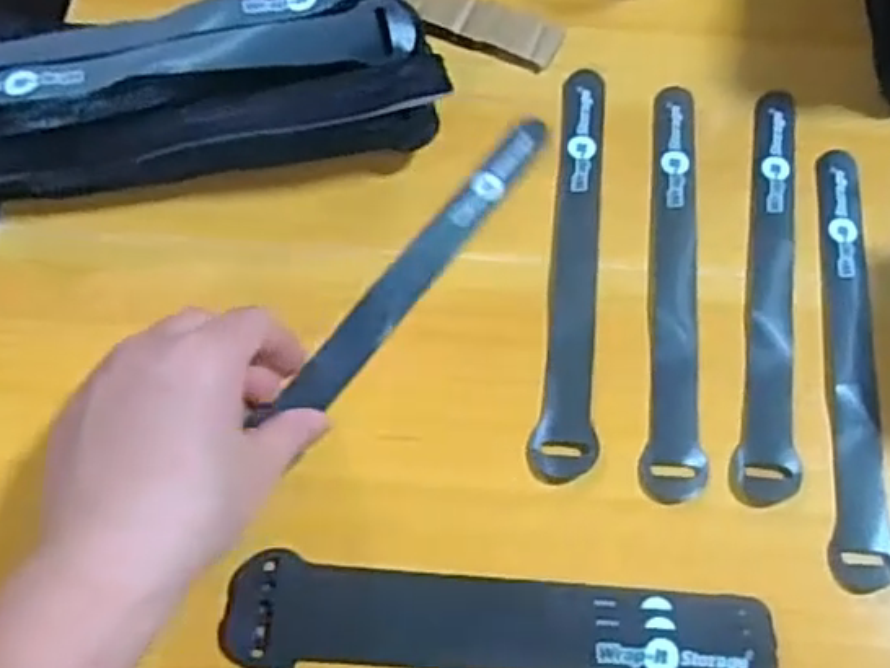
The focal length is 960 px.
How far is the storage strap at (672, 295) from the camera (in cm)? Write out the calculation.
Opposite edges: (675, 87), (672, 504)
Real size ≈ 18.6 cm
Apparent size = √((675 − 672)² + (504 − 87)²) = 417 px
Depth = focal length × real size ÷ apparent size = 960 × 18.6 ÷ 417 = 42.8 cm
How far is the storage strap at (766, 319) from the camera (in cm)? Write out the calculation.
Opposite edges: (766, 95), (766, 506)
Real size ≈ 18.4 cm
Apparent size = 506 − 95 = 411 px
Depth = focal length × real size ÷ apparent size = 960 × 18.4 ÷ 411 = 43.0 cm
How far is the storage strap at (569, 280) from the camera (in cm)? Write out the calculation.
Opposite edges: (569, 77), (561, 483)
Real size ≈ 18.1 cm
Apparent size = √((569 − 561)² + (483 − 77)²) = 406 px
Depth = focal length × real size ÷ apparent size = 960 × 18.1 ÷ 406 = 42.8 cm
